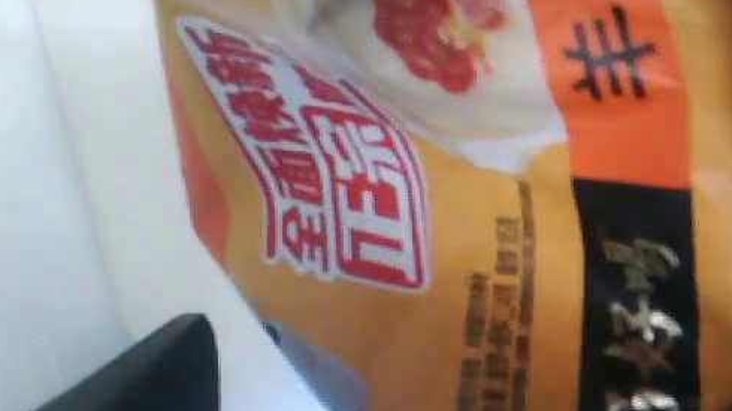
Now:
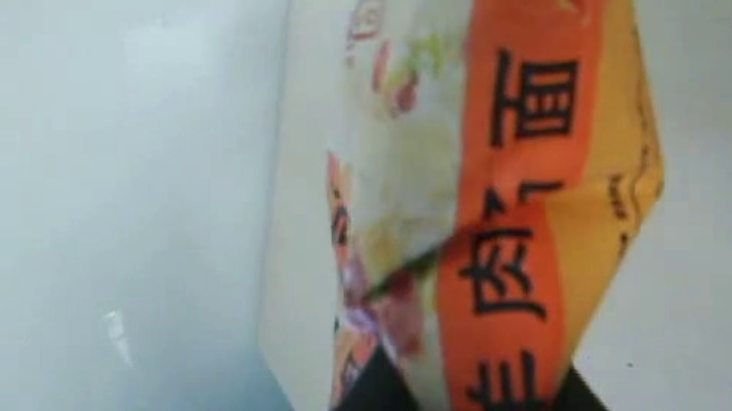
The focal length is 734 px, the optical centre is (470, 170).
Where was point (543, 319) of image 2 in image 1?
moved
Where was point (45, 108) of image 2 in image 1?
out of view
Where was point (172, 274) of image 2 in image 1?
out of view
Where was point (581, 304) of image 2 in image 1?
moved
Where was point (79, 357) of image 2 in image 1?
out of view
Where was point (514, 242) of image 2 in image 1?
moved
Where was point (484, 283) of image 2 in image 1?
moved
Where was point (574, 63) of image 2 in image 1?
moved
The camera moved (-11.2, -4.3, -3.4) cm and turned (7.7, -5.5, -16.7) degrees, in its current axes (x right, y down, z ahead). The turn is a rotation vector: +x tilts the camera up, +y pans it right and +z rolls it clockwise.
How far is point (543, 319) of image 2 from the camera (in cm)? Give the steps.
In image 1: it moved, so can't triangulate
Depth by eye ≈ 8.0 cm
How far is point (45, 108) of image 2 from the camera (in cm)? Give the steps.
In image 1: out of view, so can't triangulate
Depth by eye ≈ 65.3 cm
